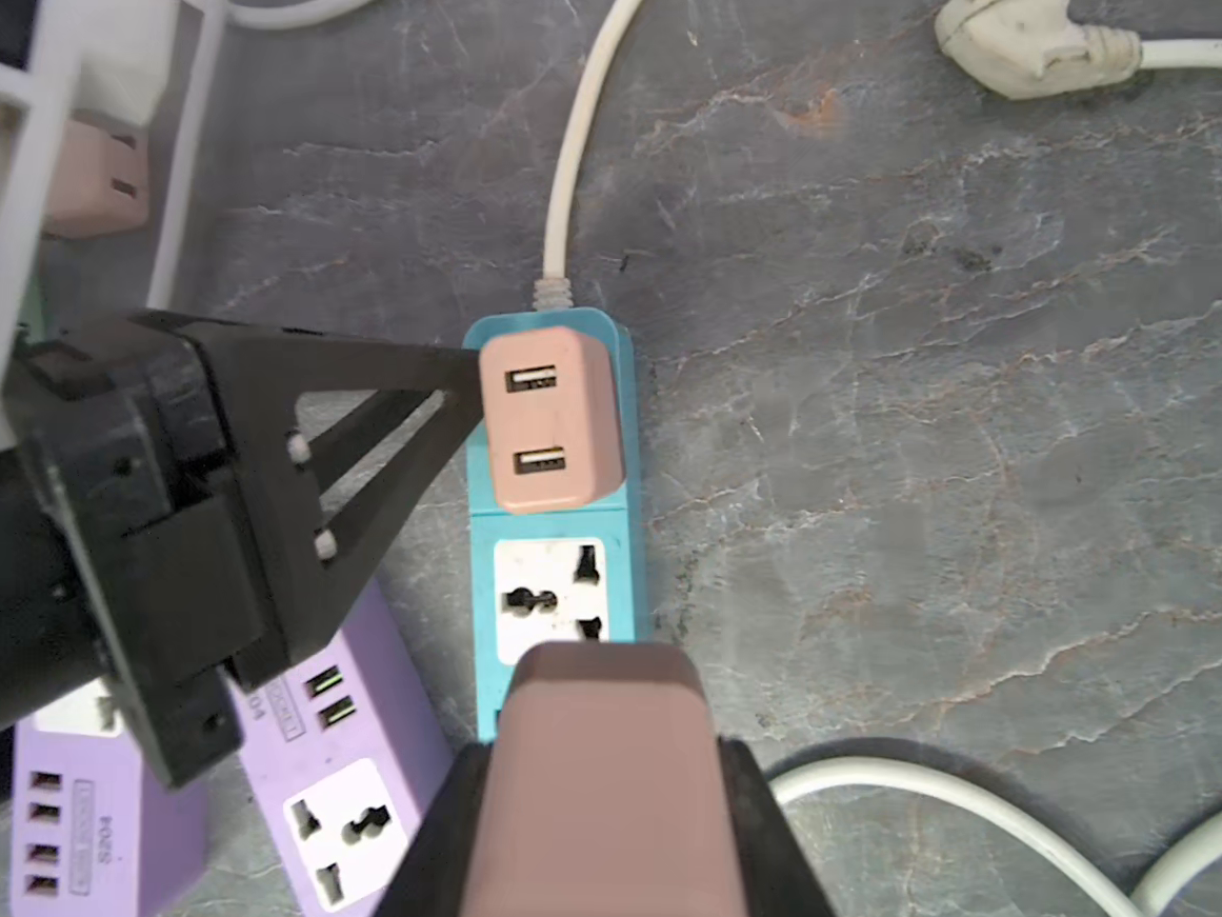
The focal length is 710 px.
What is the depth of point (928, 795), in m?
0.208
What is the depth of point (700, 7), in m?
0.241
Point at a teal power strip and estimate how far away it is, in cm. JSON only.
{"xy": [611, 526], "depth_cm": 20.6}
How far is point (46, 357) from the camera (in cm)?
13.5
